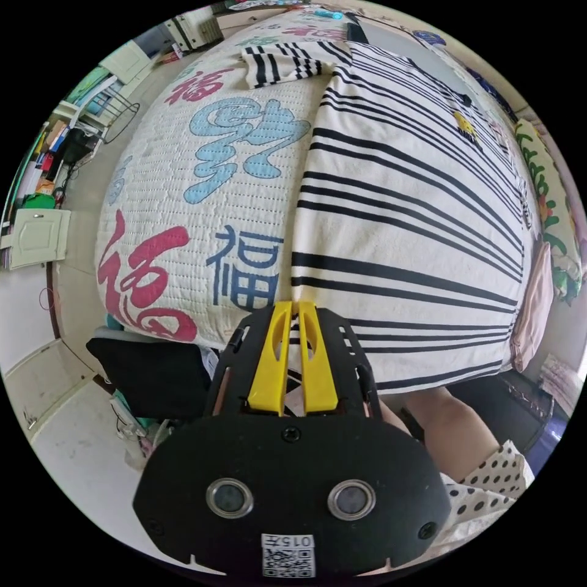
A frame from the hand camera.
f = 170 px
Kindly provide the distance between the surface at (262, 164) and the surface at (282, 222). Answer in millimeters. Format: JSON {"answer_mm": 86}
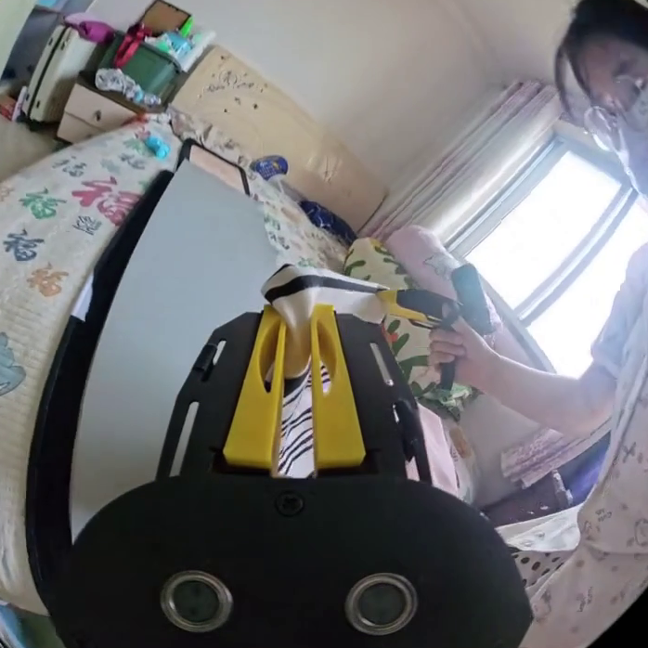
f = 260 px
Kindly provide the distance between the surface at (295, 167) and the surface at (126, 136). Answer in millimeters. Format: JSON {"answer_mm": 1622}
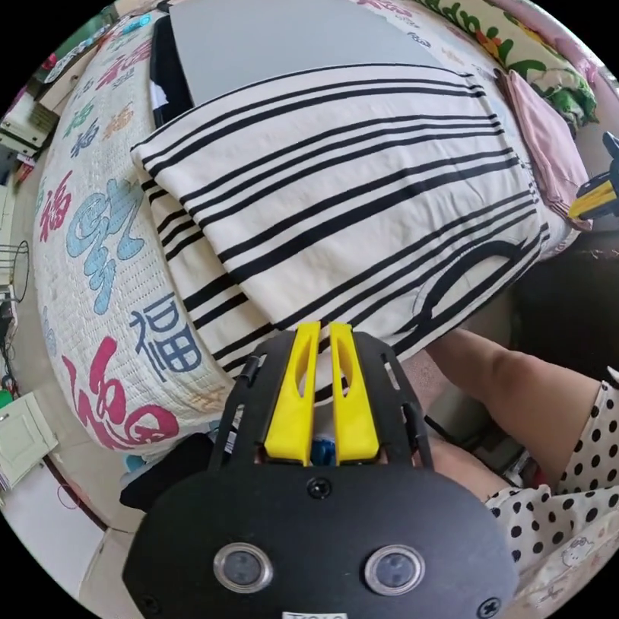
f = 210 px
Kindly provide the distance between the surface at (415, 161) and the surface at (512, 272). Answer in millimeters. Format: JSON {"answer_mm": 245}
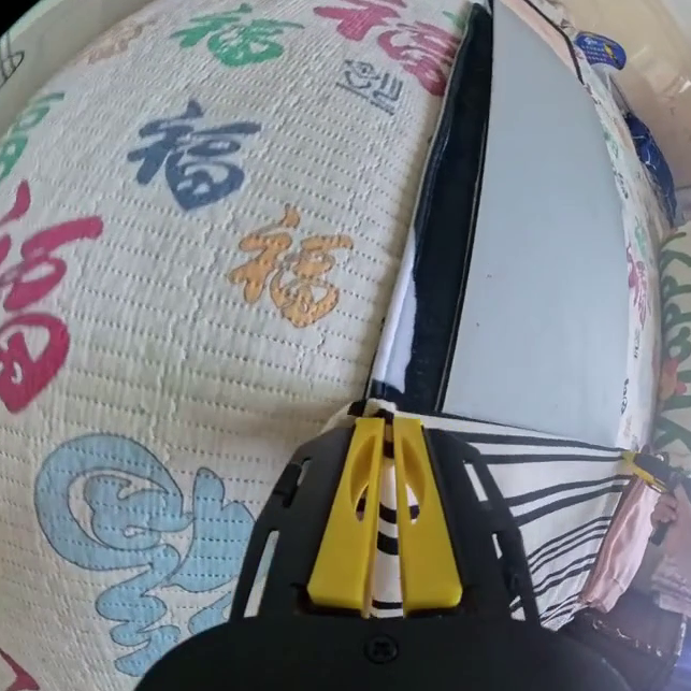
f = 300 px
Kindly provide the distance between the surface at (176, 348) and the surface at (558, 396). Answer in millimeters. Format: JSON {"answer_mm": 400}
